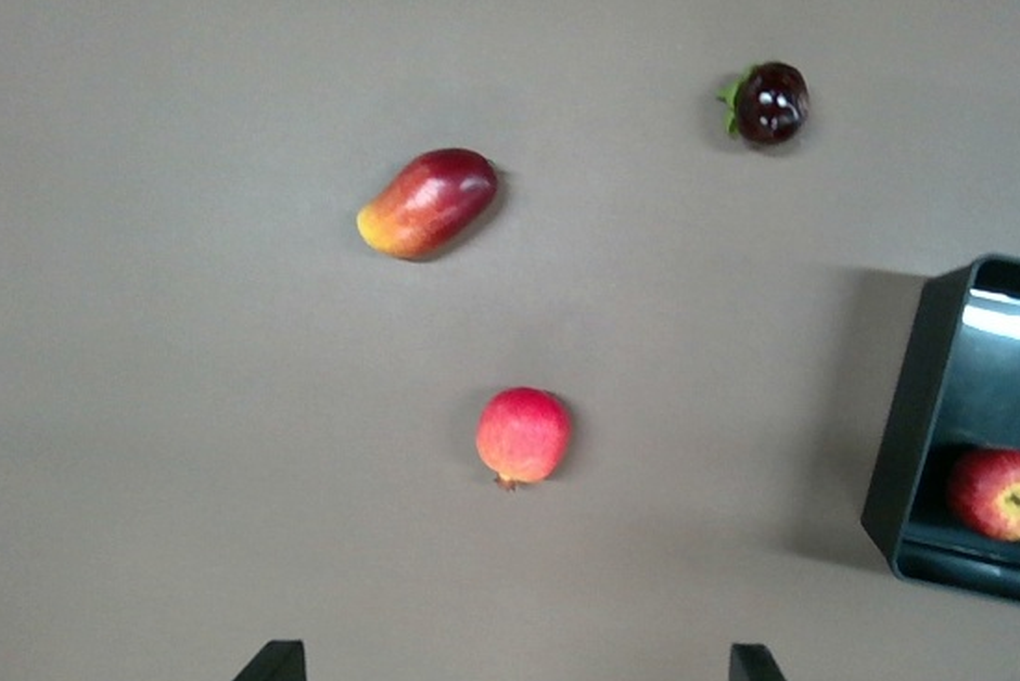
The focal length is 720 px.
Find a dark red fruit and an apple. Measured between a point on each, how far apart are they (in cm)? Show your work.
Dark red fruit: pixel (768, 99), depth ≈ 54.0 cm
Apple: pixel (1004, 492), depth ≈ 54.5 cm
Gap in the image plane ≈ 34.9 cm
Depth gap = 54.5 - 54.0 = 0.5 cm
Distance = √(gap in the image plane² + depth gap²) = √(34.9² + 0.5²) = 34.9 cm
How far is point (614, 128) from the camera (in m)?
0.600
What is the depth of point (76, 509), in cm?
69.1
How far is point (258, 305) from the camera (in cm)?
64.8
